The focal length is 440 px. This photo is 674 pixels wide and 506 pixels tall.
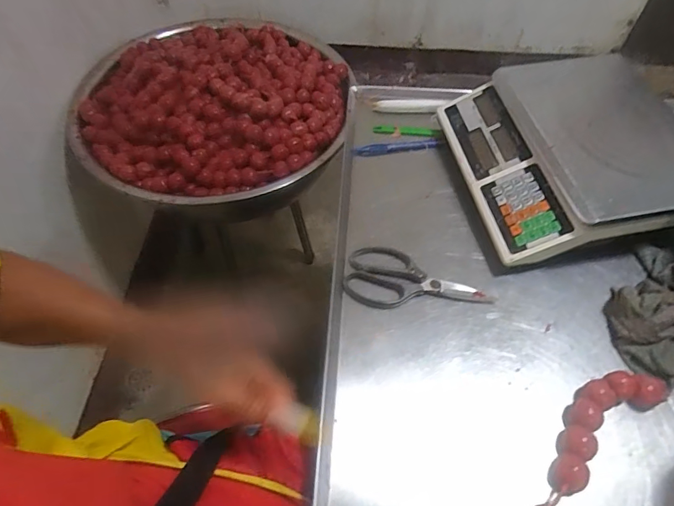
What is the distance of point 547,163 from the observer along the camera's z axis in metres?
0.61

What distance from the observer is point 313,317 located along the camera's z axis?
1.52 m

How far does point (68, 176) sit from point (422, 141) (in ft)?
2.42

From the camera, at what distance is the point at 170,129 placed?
0.92 m

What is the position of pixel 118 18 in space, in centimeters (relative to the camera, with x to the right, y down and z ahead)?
(-65.9, -70.7, 137.1)

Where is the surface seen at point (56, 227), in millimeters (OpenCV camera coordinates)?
(-619, -57, 999)

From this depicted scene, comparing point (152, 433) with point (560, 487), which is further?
point (152, 433)

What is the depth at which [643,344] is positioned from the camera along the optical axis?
0.54 meters

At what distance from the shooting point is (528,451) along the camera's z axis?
0.49m

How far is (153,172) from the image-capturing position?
0.90 m

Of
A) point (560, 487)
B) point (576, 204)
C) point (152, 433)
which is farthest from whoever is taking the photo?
point (576, 204)

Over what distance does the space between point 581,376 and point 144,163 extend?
2.772ft

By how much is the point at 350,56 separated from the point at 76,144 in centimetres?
134.2

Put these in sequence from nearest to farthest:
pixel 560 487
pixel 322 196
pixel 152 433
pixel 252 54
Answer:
1. pixel 560 487
2. pixel 152 433
3. pixel 252 54
4. pixel 322 196

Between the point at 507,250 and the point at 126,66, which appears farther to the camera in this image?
the point at 126,66

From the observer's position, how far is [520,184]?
25.03 inches

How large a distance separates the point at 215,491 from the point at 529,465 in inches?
13.53

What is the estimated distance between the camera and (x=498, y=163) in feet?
2.21

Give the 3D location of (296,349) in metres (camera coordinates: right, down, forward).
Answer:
(-0.139, 0.333, 1.520)

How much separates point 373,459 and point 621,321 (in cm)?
36.5

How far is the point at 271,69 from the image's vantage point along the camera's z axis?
104.9 cm

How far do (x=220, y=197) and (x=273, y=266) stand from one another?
0.64 meters
